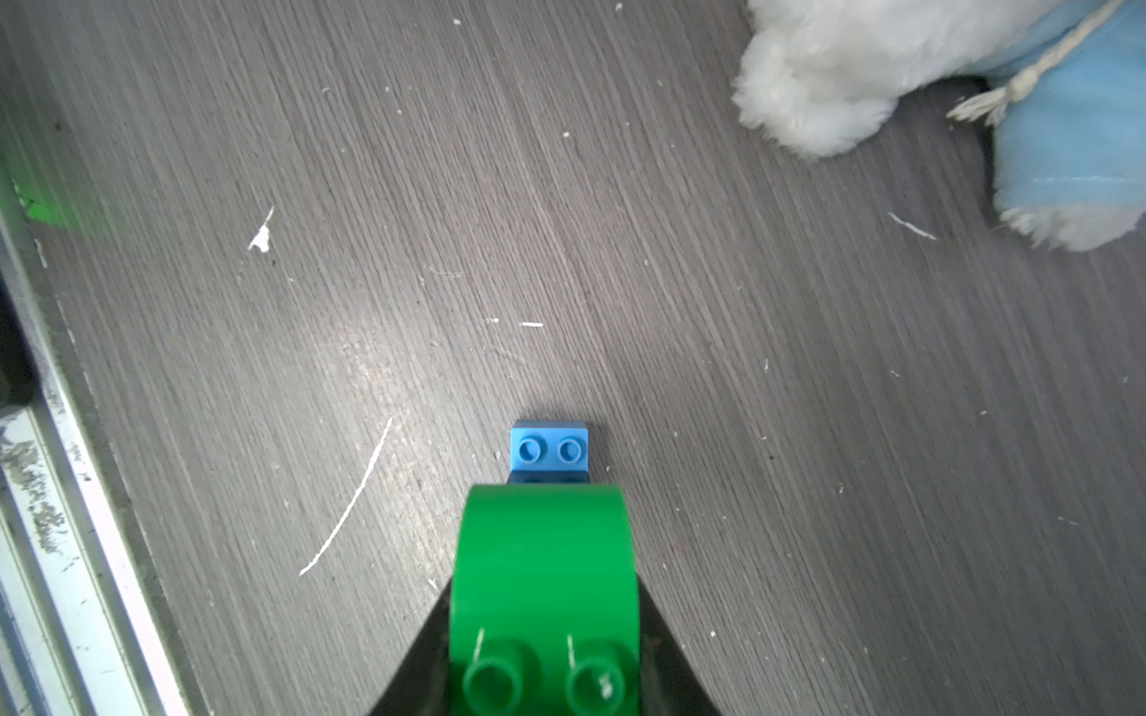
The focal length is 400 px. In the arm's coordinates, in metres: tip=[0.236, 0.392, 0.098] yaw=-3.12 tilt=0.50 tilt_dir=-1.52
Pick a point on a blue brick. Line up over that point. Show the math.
Blue brick: pixel (547, 446)
Where the gripper would land: (554, 589)
Gap right in the image ≈ -0.005 m
Gap up in the image ≈ 0.021 m
Image right, in the arm's axes = (cos(yaw), sin(yaw)) = (cos(-3.12), sin(-3.12)) = (-1.000, -0.022)
Image up, in the arm's axes = (-sin(yaw), cos(yaw)) = (0.022, -1.000)
Move = gap right × image right + gap up × image up = -0.005 × (-1.000, -0.022) + 0.021 × (0.022, -1.000) = (0.005, -0.021) m
Target = tip + move = (0.236, 0.392) + (0.005, -0.021) = (0.241, 0.371) m
Distance to move = √(0.005² + (-0.021)²) = 0.022 m
Lined up to begin with (within 0.02 m)? 0.022 ≥ 0.02, so no
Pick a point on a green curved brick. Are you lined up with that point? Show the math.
Green curved brick: pixel (543, 598)
Where the gripper would land: (554, 589)
Gap right in the image ≈ -0.001 m
Gap up in the image ≈ 0.012 m (as if seen from straight overhead; perspective puts the point's pixel below the landing spot)
Image right, in the arm's axes = (cos(yaw), sin(yaw)) = (cos(-3.12), sin(-3.12)) = (-1.000, -0.022)
Image up, in the arm's axes = (-sin(yaw), cos(yaw)) = (0.022, -1.000)
Move = gap right × image right + gap up × image up = -0.001 × (-1.000, -0.022) + 0.012 × (0.022, -1.000) = (0.001, -0.012) m
Target = tip + move = (0.236, 0.392) + (0.001, -0.012) = (0.237, 0.380) m
Distance to move = √(0.001² + (-0.012)²) = 0.012 m
Lined up (within 0.02 m)? 0.012 < 0.02, so yes
